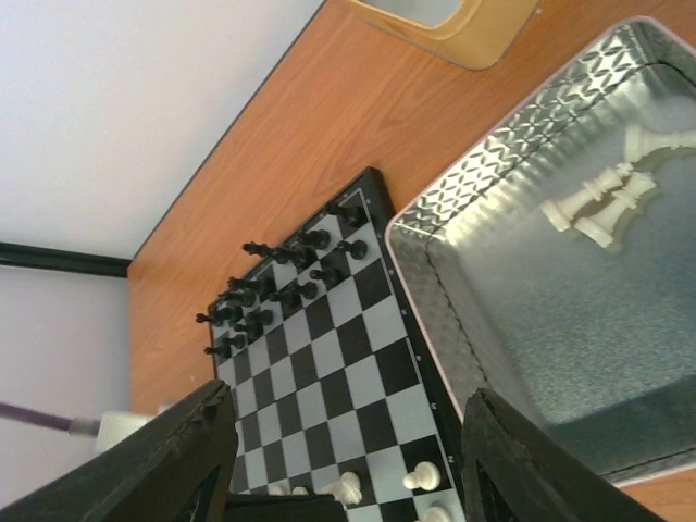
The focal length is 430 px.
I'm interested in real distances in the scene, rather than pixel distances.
Length of the straight line joining the spot at (81,60) and the spot at (98,100)? No need to be exact.
=> Around 56 millimetres.
Length of the straight line joining the spot at (436,104) and the spot at (210,132)? No need to be exact.
=> Around 395 millimetres.
Length of the straight line joining the spot at (666,140) and the spot at (64,71)? No need to be exact.
=> Around 570 millimetres.
Checking: how far is the spot at (210,132) from my camera right now? No need to be exact.
=> Around 610 millimetres.
Can you tell how far the spot at (436,104) is from the camera? No need to be exact.
=> Around 324 millimetres.
Seen from the camera, which is farther off, the spot at (64,71) or the spot at (666,140)?
=> The spot at (64,71).
